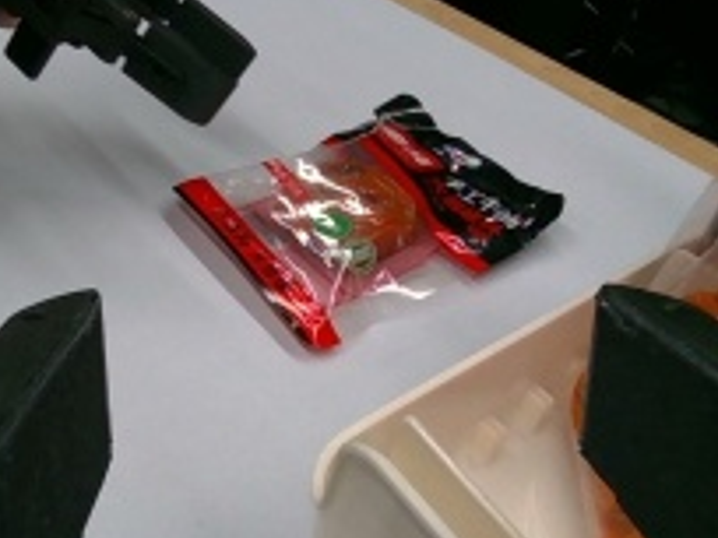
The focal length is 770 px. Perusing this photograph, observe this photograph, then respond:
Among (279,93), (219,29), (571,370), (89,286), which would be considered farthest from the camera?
(279,93)

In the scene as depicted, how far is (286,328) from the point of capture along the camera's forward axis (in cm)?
30.3

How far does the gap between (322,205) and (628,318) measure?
24.7 centimetres

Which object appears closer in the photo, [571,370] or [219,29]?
[571,370]

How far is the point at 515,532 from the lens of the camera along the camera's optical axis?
0.581ft

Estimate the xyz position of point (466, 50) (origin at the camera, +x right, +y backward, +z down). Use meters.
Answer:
(0.071, -0.530, -0.148)

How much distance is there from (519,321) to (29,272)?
205mm

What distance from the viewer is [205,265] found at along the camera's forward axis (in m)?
0.325

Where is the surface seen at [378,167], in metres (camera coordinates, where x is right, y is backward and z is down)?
(0.008, -0.364, -0.048)

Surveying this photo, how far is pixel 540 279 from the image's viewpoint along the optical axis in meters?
0.353

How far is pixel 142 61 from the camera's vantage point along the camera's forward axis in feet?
0.941

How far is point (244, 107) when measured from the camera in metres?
0.431

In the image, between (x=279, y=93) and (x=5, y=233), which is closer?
(x=5, y=233)

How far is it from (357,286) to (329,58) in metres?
0.225

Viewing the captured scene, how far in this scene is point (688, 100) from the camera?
2.080 m

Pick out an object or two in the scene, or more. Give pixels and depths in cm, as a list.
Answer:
- cream bin (420, 444): 19.3 cm
- packet (367, 216): 33.7 cm

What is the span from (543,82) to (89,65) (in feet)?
0.930

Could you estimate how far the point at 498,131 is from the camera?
45.2cm
